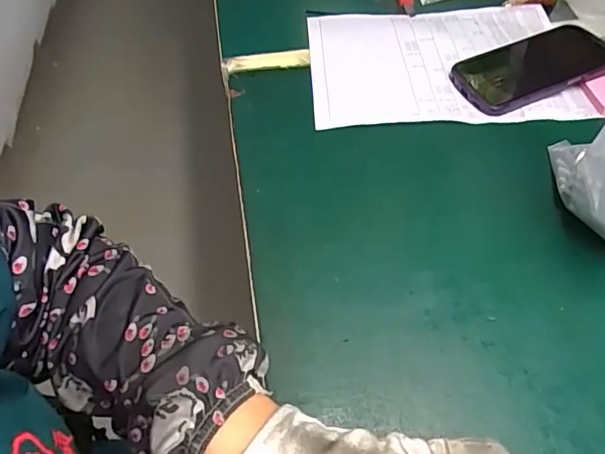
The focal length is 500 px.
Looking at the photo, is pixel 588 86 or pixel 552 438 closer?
pixel 552 438

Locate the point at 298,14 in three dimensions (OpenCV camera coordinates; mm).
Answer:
(-8, -430, 960)

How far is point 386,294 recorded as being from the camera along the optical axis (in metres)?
0.36

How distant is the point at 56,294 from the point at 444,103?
37.8 cm

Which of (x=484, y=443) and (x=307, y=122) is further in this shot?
(x=307, y=122)

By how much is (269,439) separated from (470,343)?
155mm

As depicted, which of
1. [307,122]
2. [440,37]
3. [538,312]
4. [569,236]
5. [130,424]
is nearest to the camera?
[130,424]

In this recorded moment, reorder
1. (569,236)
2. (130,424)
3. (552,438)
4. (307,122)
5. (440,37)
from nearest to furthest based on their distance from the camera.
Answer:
(130,424) → (552,438) → (569,236) → (307,122) → (440,37)

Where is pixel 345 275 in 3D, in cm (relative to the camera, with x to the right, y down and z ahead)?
(3.3, 3.3, 37.2)

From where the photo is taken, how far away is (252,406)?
271mm

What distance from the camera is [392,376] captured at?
32.4 cm

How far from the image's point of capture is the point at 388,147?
0.44 m

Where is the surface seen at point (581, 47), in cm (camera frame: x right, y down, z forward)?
(29.4, -18.9, 49.3)

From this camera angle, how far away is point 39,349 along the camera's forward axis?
11.87 inches

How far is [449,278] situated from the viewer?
0.37 metres

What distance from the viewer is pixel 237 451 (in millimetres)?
251

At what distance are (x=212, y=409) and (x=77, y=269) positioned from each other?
0.367 feet

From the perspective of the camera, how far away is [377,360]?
330mm

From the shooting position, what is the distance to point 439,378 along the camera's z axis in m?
0.32

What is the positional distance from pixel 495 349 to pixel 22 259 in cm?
28.7

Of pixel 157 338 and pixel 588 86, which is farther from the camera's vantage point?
pixel 588 86

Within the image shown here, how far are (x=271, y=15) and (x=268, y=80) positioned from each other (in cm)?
63.5

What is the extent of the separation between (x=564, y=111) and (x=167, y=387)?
0.44m
